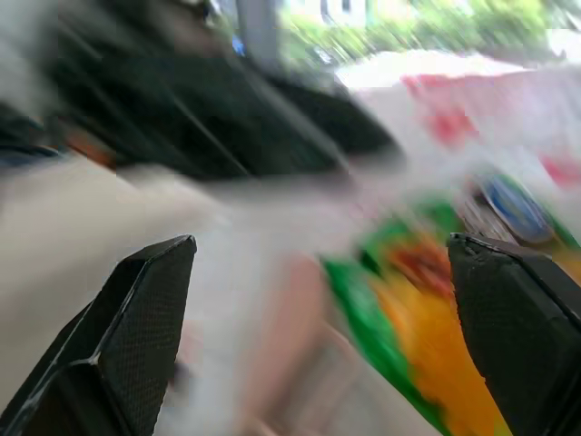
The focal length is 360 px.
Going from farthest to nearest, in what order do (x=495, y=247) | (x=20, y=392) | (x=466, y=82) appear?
(x=466, y=82) → (x=495, y=247) → (x=20, y=392)

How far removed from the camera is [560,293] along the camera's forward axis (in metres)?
0.065

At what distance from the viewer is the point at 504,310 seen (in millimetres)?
73

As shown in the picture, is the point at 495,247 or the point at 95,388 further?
the point at 495,247

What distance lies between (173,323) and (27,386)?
0.104 ft

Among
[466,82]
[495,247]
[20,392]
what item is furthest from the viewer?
[466,82]

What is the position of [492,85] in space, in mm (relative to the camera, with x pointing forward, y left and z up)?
(336, -195, 124)

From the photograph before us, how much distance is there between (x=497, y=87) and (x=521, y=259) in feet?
1.071

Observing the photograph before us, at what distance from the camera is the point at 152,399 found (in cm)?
7.0

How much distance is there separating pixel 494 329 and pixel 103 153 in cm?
11.4

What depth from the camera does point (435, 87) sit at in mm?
356

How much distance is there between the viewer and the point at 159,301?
0.076m

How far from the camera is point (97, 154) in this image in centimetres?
11.0

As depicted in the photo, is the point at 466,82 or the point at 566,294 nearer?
the point at 566,294

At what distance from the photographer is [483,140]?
324 mm

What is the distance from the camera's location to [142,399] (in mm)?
66

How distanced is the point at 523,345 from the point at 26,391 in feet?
0.278

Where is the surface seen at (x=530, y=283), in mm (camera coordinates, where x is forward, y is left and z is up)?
(68, -47, -13)

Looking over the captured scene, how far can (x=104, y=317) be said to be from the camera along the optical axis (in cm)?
6.3

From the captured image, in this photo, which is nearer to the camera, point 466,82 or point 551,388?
point 551,388

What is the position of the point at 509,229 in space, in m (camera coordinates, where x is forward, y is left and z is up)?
(0.252, -0.159, -0.008)

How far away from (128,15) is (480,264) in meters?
0.118
